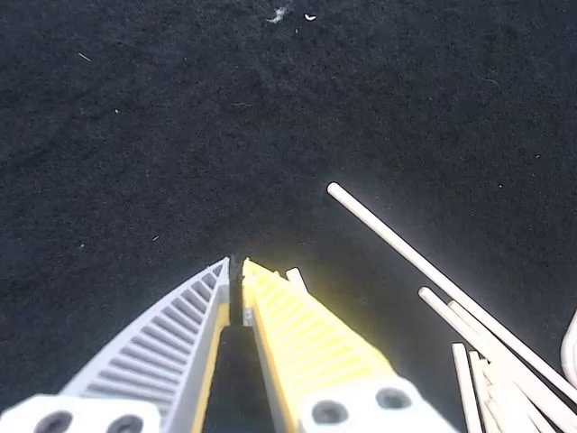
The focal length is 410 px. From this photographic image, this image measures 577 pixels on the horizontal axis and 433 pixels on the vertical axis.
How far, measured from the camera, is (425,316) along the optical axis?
0.645 feet

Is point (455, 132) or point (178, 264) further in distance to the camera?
point (455, 132)

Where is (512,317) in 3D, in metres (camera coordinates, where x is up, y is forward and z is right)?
(-0.054, 0.211, 0.120)

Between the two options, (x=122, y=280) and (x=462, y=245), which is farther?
(x=462, y=245)

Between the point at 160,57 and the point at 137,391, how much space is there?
0.15 metres

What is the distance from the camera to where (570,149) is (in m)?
0.25

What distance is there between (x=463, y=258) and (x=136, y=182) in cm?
16.3

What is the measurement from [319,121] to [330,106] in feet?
0.04

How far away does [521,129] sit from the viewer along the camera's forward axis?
9.55 inches

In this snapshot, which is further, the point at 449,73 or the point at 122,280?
the point at 449,73

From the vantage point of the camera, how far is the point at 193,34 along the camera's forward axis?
195mm

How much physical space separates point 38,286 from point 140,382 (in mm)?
91

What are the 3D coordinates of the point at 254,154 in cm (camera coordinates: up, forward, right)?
(2.6, 19.0, -1.1)

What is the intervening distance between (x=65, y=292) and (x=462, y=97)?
0.22m

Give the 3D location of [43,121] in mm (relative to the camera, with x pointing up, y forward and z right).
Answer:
(36, 167, -95)

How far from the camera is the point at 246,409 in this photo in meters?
0.16

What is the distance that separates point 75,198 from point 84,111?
1.48 inches

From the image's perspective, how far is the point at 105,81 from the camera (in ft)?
0.58

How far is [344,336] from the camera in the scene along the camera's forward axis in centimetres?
9.8

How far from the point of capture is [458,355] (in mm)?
196

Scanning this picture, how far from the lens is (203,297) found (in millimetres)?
124
